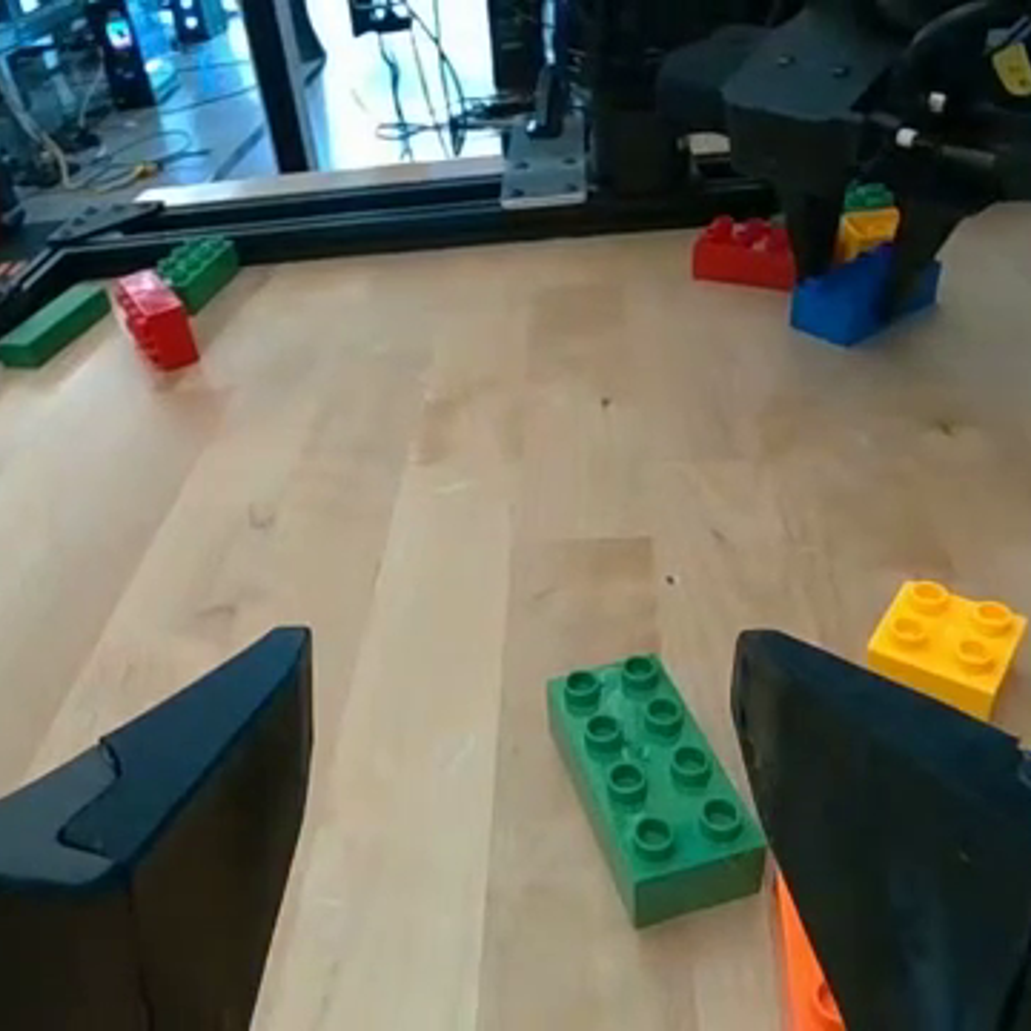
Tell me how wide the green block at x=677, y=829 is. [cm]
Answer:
3.3 cm
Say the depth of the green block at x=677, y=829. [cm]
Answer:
21.2 cm
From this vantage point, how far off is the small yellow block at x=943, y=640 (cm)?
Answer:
24.5 cm
